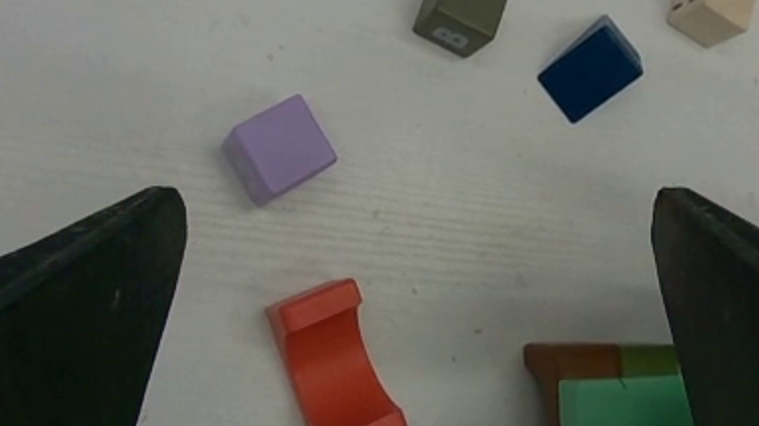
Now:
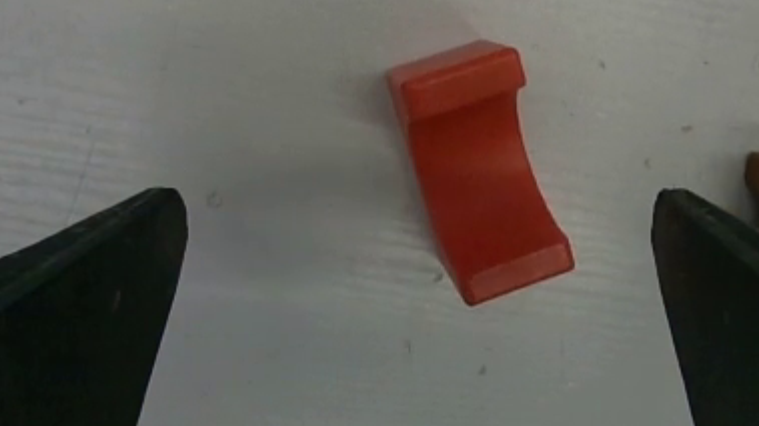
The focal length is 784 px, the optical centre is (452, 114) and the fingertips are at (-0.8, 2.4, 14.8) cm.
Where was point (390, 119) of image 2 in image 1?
[269, 341]
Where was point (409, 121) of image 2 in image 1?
[285, 334]
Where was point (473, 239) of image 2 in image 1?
[334, 413]
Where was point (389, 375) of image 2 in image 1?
out of view
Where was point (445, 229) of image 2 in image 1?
[313, 409]
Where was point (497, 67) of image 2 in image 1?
[342, 291]
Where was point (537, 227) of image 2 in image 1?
[379, 402]
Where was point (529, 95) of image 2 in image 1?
[366, 314]
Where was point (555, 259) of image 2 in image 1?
[394, 424]
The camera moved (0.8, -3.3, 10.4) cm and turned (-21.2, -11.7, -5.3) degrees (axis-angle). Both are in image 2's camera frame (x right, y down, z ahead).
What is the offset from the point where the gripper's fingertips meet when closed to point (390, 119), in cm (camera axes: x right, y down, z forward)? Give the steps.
In image 1: (269, 341)
Lens distortion: small
With the camera's turn undone = (269, 341) rotated by (21.2, 11.7, 5.3) degrees = (431, 33)
Shift in y = 33 − 119 = -86 px
Pixels from centre = 33 − 114 = -81 px
Depth = (focal length × move down − pixels from centre × move ahead) ÷ shift = (784 × (-3.3) − (-81) × 10.4) ÷ (-86) = (-2587.2 − (-842.4)) ÷ (-86) = -1744.8 ÷ (-86) = 20.3 cm
Right of the camera = (x − centre x) × depth ÷ focal length = (390 − 452) × 20.3 ÷ 784 = -1.6 cm
Down from the camera = (y − centre y) × depth ÷ focal length = (119 − 114) × 20.3 ÷ 784 = 0.1 cm
Offset = (right, down, depth) − fingertips = (-1.6, 0.1, 20.3) − (-0.8, 2.4, 14.8) = (-0.8, -2.3, 5.5) cm
Between the fingers? no
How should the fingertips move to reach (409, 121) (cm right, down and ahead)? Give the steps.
In image 1: (285, 334)
Lens distortion: small
With the camera's turn undone = (285, 334) rotated by (21.2, 11.7, 5.3) degrees = (446, 28)
Shift in y = 28 − 121 = -93 px
Pixels from centre = 28 − 114 = -86 px
Depth = (focal length × move down − pixels from centre × move ahead) ÷ shift = (784 × (-3.3) − (-86) × 10.4) ÷ (-93) = (-2587.2 − (-894.4)) ÷ (-93) = -1692.8 ÷ (-93) = 18.2 cm
Right of the camera = (x − centre x) × depth ÷ focal length = (409 − 452) × 18.2 ÷ 784 = -1.0 cm
Down from the camera = (y − centre y) × depth ÷ focal length = (121 − 114) × 18.2 ÷ 784 = 0.2 cm
Offset = (right, down, depth) − fingertips = (-1.0, 0.2, 18.2) − (-0.8, 2.4, 14.8) = (-0.2, -2.2, 3.4) cm
Between the fingers? no
